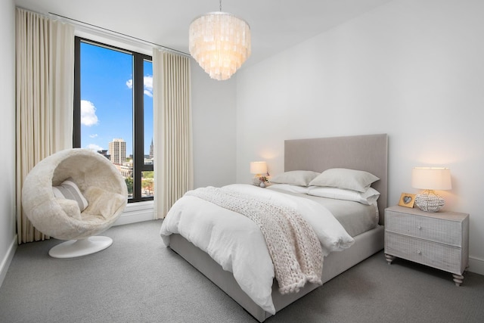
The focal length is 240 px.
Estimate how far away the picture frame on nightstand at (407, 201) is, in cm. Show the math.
Endpoints: (399, 199), (414, 201)
True size: about 15.4 cm
Size in the image = sqrt((414 - 399)^2 + (201 - 199)^2) = 15 px
Depth = focal length * true size / size in the image = 240 * 15.4 / 15 = 246.4 cm
